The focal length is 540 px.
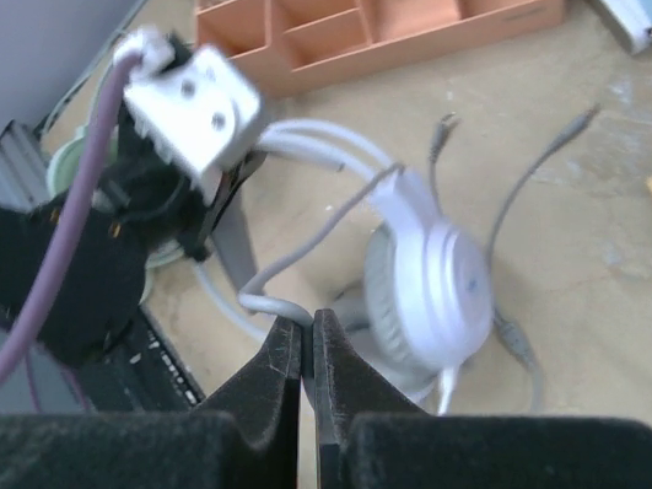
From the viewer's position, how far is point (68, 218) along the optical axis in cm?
19.8

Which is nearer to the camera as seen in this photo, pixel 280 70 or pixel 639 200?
pixel 639 200

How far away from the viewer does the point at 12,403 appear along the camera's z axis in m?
0.645

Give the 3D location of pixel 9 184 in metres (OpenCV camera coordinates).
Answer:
(-0.447, -0.084, 0.740)

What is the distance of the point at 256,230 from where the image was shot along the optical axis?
1.822 ft

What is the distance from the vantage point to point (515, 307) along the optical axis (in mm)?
435

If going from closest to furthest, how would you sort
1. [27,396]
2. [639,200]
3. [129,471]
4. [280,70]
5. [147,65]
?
[129,471]
[147,65]
[639,200]
[280,70]
[27,396]

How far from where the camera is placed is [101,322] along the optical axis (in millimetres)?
204

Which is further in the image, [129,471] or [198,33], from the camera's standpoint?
[198,33]

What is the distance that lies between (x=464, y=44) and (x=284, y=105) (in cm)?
19.2

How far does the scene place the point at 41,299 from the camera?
192mm

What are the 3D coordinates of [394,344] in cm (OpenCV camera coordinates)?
(4.3, 6.3, 33.4)

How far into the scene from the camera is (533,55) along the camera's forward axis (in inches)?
18.55

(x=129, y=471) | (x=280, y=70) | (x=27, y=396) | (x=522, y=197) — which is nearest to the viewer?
(x=129, y=471)

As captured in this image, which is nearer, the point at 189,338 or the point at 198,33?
the point at 198,33

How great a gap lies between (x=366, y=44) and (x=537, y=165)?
0.658ft

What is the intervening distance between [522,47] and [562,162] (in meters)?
0.114

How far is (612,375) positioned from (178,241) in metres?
0.327

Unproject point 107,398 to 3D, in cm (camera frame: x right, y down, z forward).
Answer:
(-24.5, 17.2, 58.3)

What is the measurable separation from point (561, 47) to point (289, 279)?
1.047 feet

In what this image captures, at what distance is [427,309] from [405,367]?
45 mm

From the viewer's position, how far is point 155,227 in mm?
291

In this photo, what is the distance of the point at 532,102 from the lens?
0.463 m
